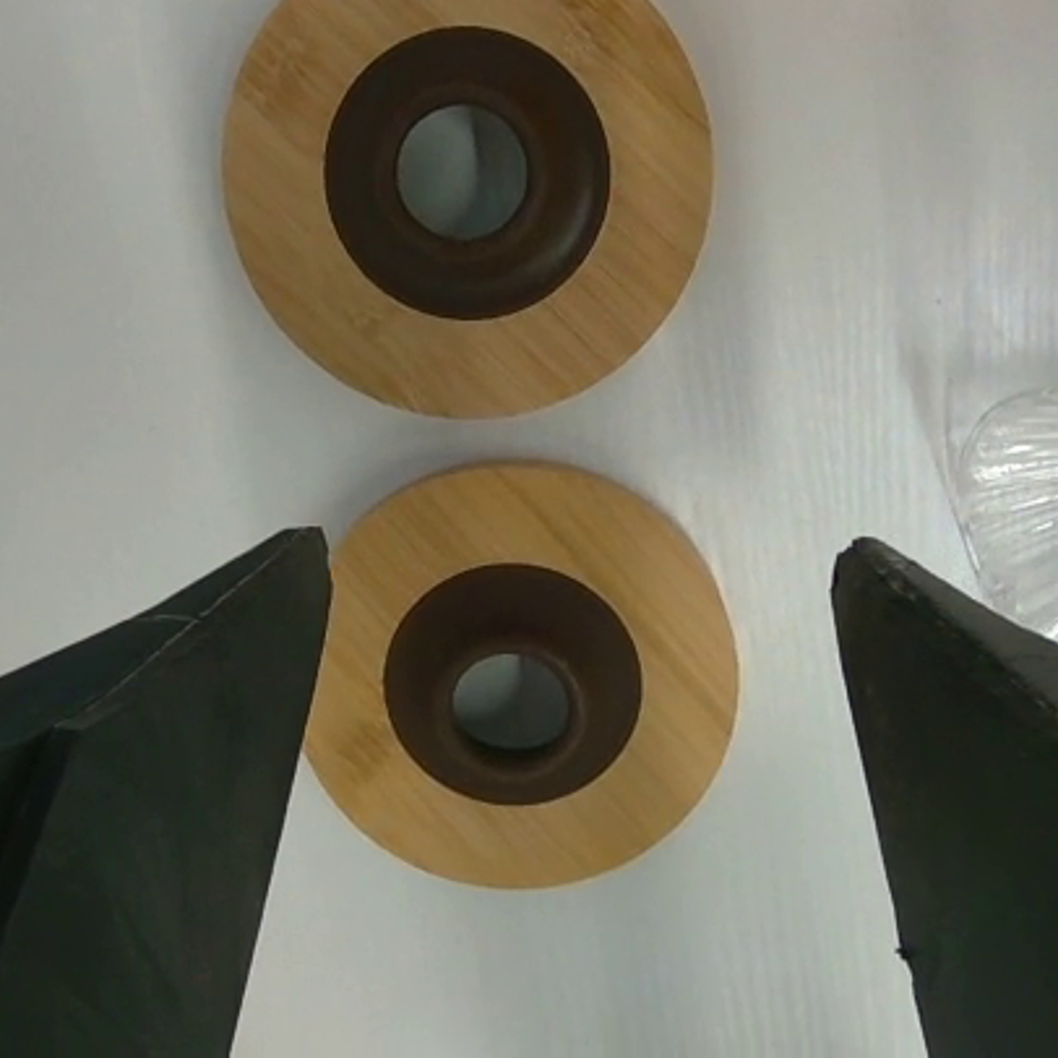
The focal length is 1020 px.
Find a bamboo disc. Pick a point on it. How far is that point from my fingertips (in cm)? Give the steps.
Where the fingertips would meet: pixel (574, 565), depth: about 14.9 cm
Bamboo disc: pixel (488, 14), depth: about 24.0 cm
Ahead = object depth - fingertip depth = 24.0 - 14.9 = 9.1 cm
Right of the fingertips: about -2.0 cm
Down from the fingertips: about -11.8 cm
Total distance = sqrt(ahead^2 + right^2 + down^2) = sqrt(9.1^2 + (-2.0)^2 + (-11.8)^2) = 15.0 cm
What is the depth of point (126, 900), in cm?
8.7
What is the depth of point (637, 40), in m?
0.241
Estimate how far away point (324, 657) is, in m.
0.275
